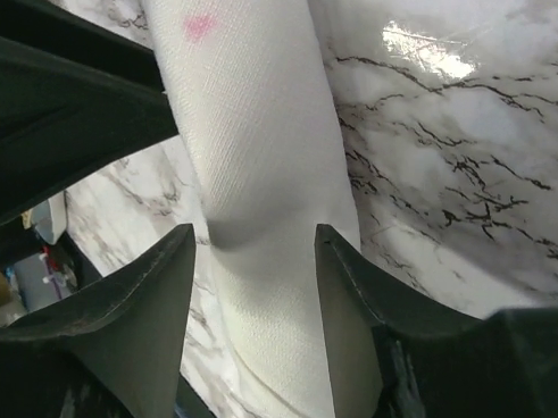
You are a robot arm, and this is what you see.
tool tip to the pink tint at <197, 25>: 6.8 cm
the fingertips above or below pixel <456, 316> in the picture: above
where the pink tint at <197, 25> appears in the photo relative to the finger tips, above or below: above
